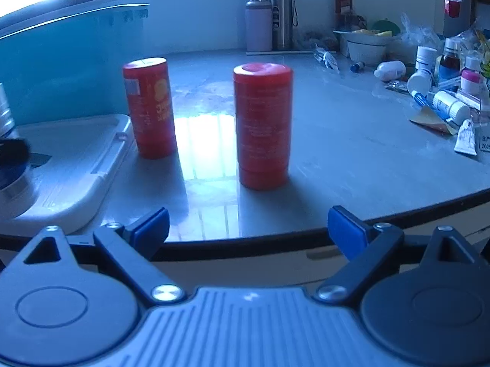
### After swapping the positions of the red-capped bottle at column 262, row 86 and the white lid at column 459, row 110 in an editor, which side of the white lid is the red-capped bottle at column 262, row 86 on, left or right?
Right.

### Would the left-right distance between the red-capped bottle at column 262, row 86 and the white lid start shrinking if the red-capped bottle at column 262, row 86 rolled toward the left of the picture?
No.

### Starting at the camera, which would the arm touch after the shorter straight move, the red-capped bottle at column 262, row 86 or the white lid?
The red-capped bottle.

